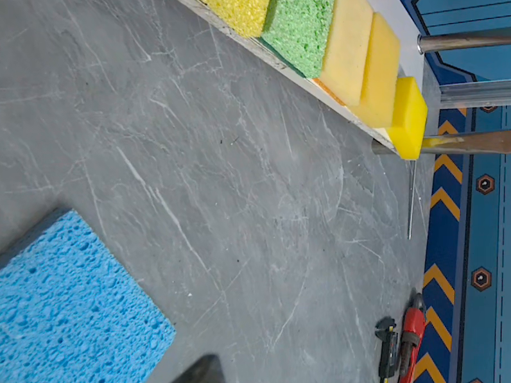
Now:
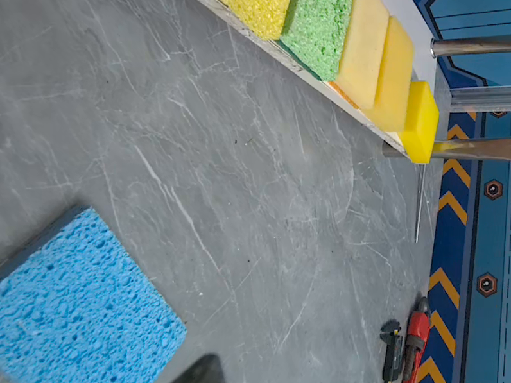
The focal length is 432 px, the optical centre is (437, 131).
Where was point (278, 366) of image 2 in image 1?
[271, 365]
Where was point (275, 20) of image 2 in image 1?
[256, 17]
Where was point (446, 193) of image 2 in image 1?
[438, 189]
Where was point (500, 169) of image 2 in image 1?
[491, 164]
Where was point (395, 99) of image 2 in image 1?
[382, 95]
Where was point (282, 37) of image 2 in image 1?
[264, 34]
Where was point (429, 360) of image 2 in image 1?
[425, 356]
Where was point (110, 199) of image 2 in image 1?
[93, 201]
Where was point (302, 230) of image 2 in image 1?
[291, 229]
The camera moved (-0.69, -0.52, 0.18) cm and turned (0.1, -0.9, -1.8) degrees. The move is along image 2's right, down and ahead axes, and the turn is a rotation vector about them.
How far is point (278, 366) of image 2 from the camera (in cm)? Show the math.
In image 1: (271, 365)
Lens distortion: small, but non-square pixels can throw off triangulation
Estimated depth ~ 43.8 cm
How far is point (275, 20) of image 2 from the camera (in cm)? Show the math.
In image 1: (256, 17)
Lens distortion: small, but non-square pixels can throw off triangulation
Estimated depth ~ 31.7 cm
